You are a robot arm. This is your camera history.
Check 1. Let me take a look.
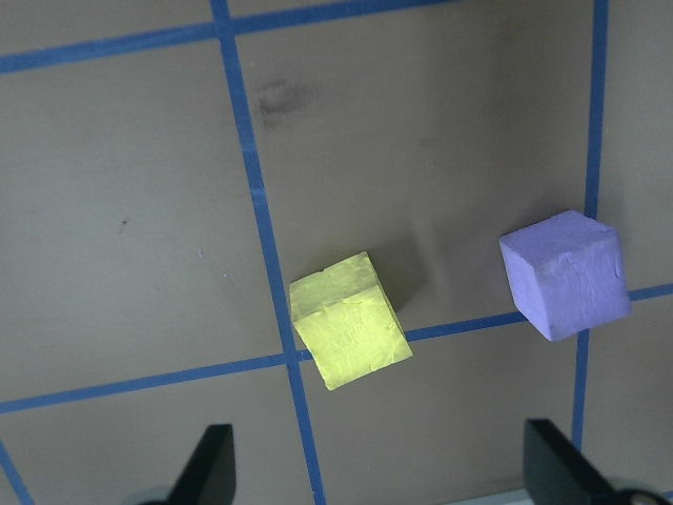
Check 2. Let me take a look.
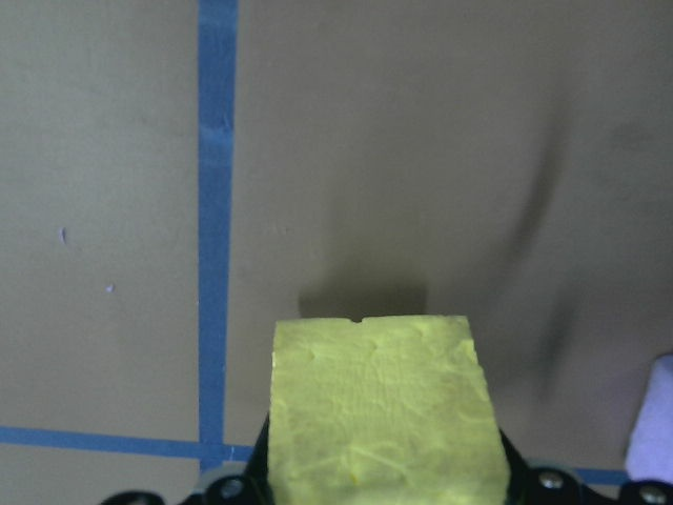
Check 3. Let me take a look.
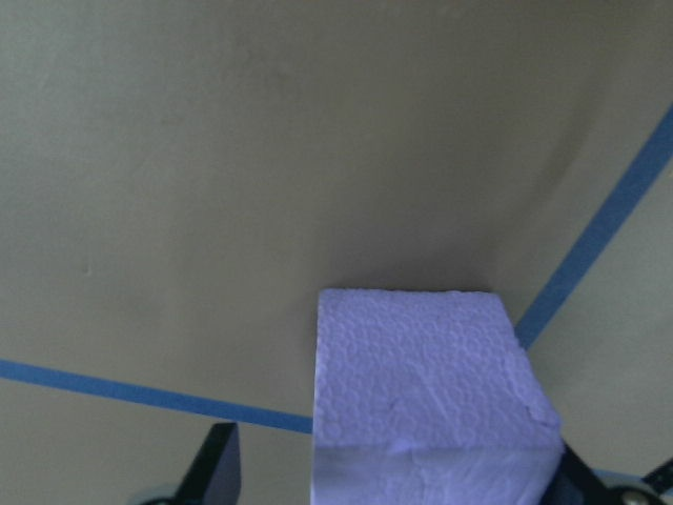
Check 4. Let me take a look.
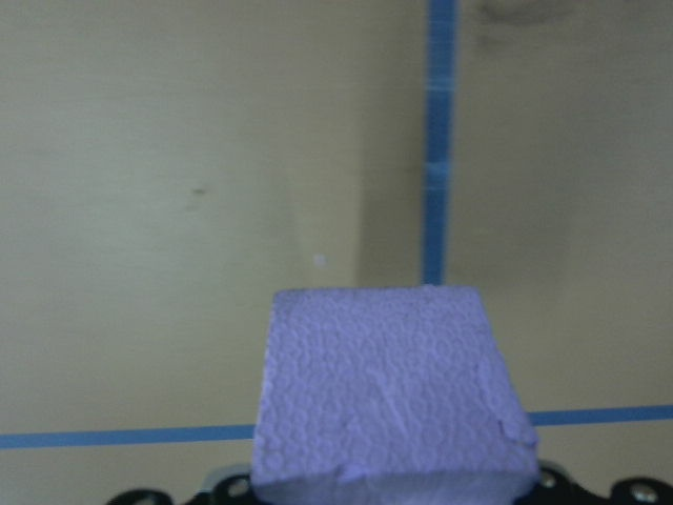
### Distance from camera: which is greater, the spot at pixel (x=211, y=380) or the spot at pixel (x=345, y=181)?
the spot at pixel (x=211, y=380)

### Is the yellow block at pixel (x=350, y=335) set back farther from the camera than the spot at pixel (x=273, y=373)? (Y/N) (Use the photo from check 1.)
N

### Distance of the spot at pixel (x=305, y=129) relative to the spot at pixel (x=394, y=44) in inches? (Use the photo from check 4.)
1.7 inches

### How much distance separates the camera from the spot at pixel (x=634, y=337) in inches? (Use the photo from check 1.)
16.1 inches

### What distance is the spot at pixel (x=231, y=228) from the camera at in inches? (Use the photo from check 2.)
6.2 inches

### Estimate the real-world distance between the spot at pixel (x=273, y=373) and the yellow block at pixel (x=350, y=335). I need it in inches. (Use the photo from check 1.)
4.2 inches

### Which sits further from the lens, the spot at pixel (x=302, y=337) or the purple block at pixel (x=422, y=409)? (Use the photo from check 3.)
the spot at pixel (x=302, y=337)

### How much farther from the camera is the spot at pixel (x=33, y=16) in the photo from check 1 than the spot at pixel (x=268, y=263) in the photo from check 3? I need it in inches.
5.0 inches

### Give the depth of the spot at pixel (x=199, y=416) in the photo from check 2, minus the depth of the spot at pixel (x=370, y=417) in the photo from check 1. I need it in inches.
-8.4 inches

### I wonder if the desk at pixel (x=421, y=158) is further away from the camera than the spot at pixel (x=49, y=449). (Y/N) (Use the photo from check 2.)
N

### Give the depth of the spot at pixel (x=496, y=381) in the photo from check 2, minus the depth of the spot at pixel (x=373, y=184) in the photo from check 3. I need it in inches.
2.1 inches

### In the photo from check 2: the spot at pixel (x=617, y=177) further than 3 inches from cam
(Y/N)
Y

